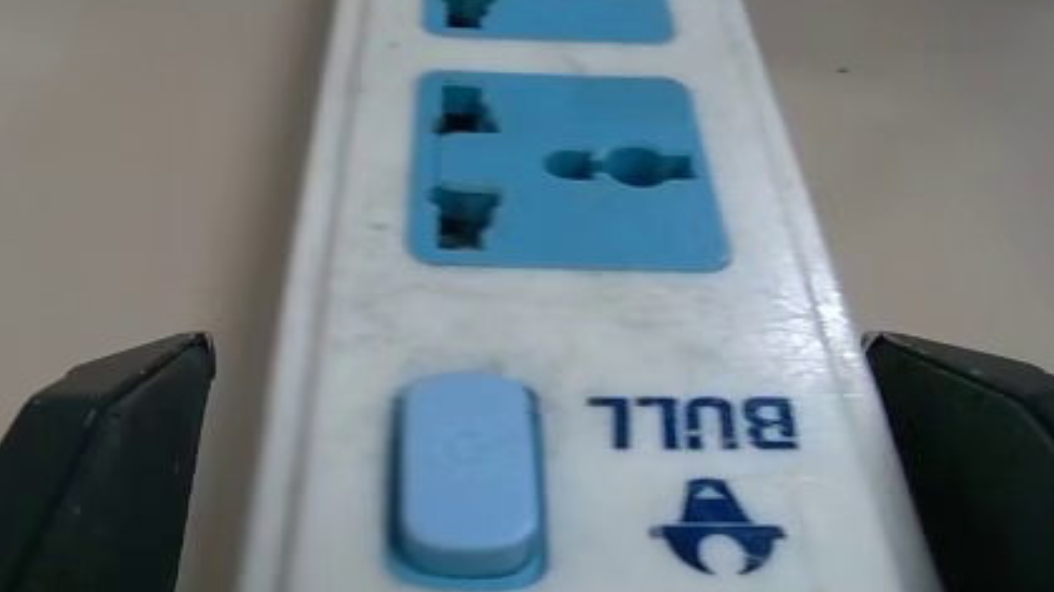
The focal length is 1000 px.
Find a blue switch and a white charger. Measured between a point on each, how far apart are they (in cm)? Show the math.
Blue switch: at (468, 475), depth ≈ 7.8 cm
White charger: at (588, 570), depth ≈ 7.8 cm
Offset in the image plane ≈ 1.2 cm
Depth offset = 7.8 - 7.8 = 0.0 cm
Distance = sqrt(offset in the image plane^2 + depth offset^2) = sqrt(1.2^2 + 0.0^2) = 1.2 cm
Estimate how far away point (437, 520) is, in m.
0.076
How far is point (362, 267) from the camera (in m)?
0.098
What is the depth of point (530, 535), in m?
0.076
